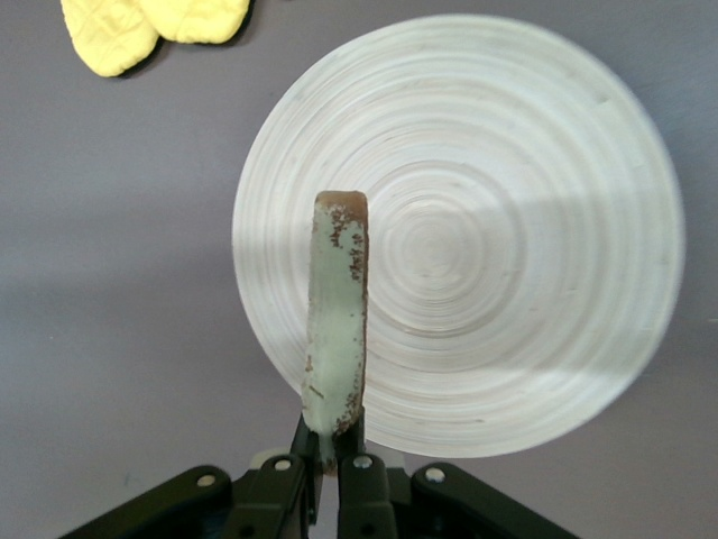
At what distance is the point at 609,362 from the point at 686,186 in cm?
12.5

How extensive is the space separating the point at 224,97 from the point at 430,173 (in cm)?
18.8

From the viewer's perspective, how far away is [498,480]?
35.4 centimetres

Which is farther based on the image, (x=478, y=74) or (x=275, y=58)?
(x=275, y=58)

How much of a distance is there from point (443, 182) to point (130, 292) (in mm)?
323

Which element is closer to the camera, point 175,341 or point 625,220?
point 625,220

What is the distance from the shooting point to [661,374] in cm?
30.4

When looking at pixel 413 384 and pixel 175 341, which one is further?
pixel 175 341

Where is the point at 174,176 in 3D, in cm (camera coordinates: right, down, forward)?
(-16.9, -8.5, 39.1)

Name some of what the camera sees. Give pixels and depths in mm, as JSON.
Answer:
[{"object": "plate", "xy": [539, 225], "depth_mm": 294}, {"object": "slice", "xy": [337, 337], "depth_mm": 124}]

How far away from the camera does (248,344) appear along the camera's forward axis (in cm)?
39.9

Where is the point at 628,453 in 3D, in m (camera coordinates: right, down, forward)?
(0.199, 0.135, 0.320)

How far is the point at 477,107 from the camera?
28.5 cm

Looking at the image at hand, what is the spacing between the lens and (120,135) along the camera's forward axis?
1.312ft

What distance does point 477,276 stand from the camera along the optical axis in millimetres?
317

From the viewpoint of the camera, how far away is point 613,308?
0.906ft

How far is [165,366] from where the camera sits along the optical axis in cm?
43.3

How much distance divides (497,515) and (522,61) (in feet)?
0.847
